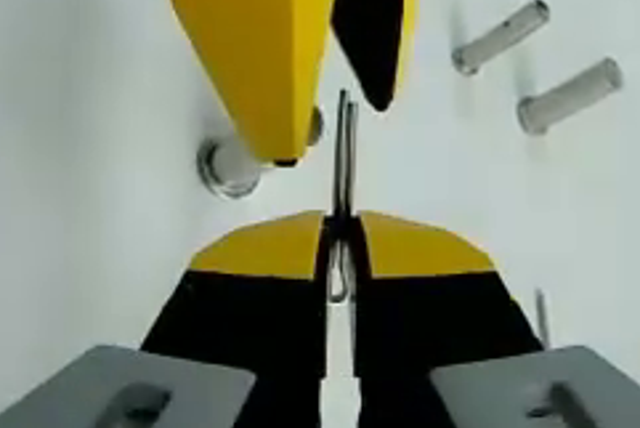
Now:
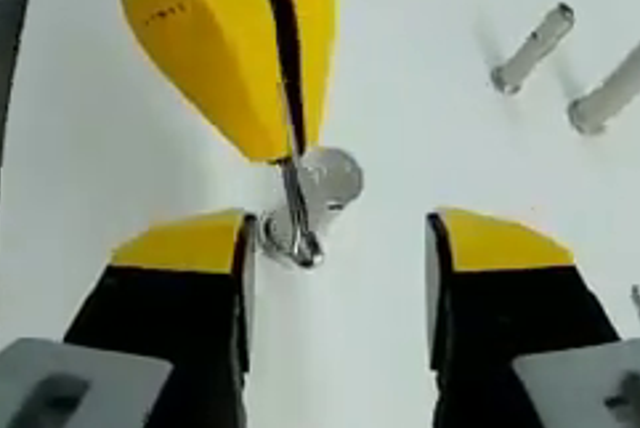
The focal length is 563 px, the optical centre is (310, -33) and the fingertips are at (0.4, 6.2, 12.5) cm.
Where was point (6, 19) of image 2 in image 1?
out of view
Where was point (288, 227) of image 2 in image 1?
[236, 163]
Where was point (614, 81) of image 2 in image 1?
[569, 88]
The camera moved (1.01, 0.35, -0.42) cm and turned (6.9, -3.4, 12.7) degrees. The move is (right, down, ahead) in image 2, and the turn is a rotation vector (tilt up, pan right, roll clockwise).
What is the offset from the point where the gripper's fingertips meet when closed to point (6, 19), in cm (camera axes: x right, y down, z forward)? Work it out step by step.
In image 1: out of view, so can't triangulate
Depth ≈ 26.3 cm
Right of the camera ≈ -15.9 cm
Down from the camera ≈ 2.7 cm
Offset = (right, down, depth) - fingertips = (-15.9, 2.7, 26.3) - (0.4, 6.2, 12.5) = (-16.3, -3.5, 13.8) cm
If I closed now, would that point be between the fingertips? no
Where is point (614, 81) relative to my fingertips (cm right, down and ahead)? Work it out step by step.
In image 1: (569, 88)
Lens distortion: too large to triangulate
Depth ≈ 26.6 cm
Right of the camera ≈ 16.3 cm
Down from the camera ≈ 6.1 cm
Offset = (right, down, depth) - fingertips = (16.3, 6.1, 26.6) - (0.4, 6.2, 12.5) = (15.9, -0.1, 14.1) cm
If I closed now, would that point be between the fingertips? no
